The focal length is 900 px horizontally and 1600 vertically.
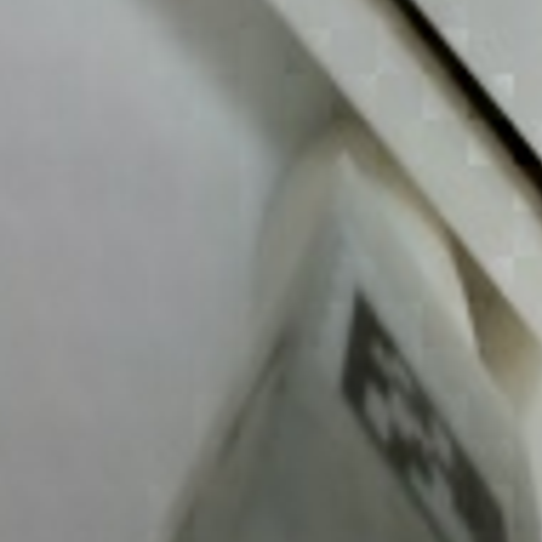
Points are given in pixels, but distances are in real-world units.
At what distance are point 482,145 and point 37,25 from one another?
67mm

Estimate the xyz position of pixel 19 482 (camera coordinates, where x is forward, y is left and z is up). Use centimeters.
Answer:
(15.3, 4.0, -1.9)

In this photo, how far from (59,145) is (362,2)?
5.3 cm

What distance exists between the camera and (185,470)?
0.151 metres

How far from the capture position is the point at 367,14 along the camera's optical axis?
0.113 m

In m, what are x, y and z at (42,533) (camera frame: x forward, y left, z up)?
(0.154, 0.037, -0.024)

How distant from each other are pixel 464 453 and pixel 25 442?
86 mm

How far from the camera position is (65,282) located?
146 mm

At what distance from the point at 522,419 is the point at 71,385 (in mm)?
72

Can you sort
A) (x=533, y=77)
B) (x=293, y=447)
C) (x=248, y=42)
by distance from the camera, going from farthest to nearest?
(x=248, y=42), (x=533, y=77), (x=293, y=447)

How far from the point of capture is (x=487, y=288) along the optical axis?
129mm

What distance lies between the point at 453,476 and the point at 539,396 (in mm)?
44

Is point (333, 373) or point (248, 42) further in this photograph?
point (248, 42)

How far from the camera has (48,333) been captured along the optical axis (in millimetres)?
148

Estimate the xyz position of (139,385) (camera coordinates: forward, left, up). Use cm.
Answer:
(14.9, 2.1, -1.0)

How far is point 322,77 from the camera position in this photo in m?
0.138

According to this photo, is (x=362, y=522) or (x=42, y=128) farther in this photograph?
(x=42, y=128)

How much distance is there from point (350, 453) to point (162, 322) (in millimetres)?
85

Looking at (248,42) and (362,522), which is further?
(248,42)

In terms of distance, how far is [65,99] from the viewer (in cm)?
14.1

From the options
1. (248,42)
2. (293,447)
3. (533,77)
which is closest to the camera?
(293,447)

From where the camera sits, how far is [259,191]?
0.468 ft

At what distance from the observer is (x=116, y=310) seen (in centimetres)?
14.7
